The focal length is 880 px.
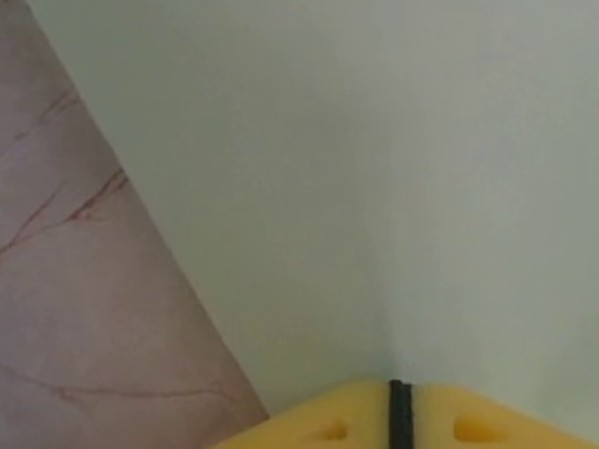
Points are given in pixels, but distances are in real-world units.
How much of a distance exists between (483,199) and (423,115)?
1.3cm

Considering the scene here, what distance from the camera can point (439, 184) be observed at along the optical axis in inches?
3.67

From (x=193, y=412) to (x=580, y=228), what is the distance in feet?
0.156

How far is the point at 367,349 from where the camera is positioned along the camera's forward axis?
0.095 m

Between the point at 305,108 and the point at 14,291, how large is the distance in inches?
1.21

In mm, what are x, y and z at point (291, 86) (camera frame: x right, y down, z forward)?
(-1, -13, 85)

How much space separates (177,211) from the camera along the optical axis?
8.4cm

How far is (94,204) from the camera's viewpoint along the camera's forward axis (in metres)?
0.081

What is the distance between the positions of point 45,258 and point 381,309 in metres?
0.034

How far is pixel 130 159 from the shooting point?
81 millimetres

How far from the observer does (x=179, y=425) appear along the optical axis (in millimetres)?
90

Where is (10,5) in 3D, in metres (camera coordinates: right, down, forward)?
(-0.024, -0.018, 0.074)

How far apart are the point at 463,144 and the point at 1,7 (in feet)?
0.155

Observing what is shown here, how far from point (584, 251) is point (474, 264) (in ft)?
0.050

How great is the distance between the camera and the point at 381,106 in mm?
89

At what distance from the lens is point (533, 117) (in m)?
0.095

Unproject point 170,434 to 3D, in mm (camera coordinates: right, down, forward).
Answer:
(-12, 20, 90)

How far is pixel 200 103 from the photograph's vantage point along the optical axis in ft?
0.270
